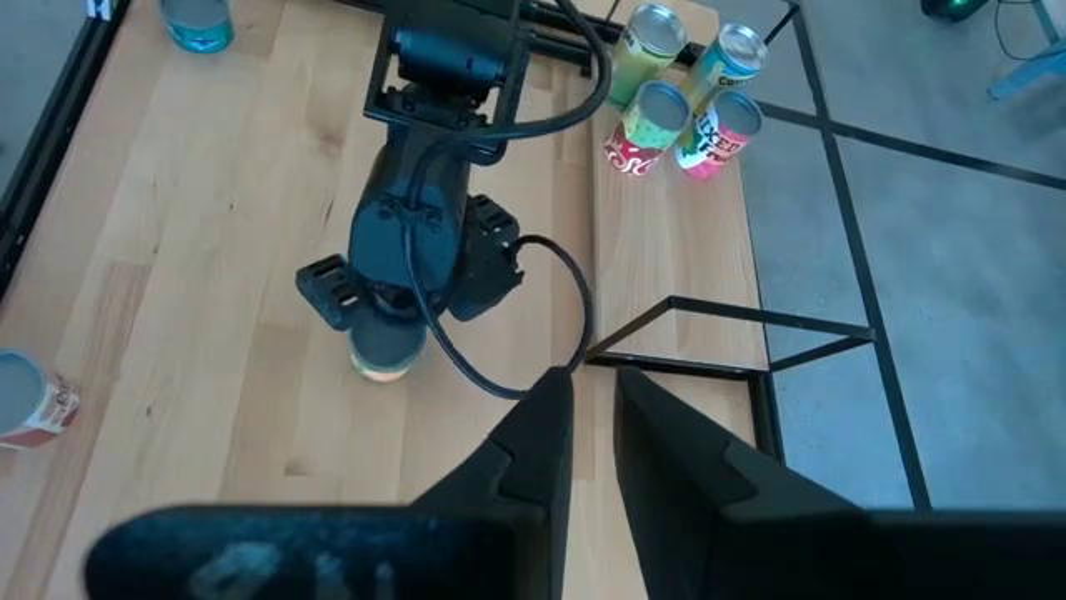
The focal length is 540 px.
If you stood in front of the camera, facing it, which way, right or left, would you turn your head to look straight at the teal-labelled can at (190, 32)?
Right
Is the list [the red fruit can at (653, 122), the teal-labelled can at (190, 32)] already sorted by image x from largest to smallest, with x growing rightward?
Yes
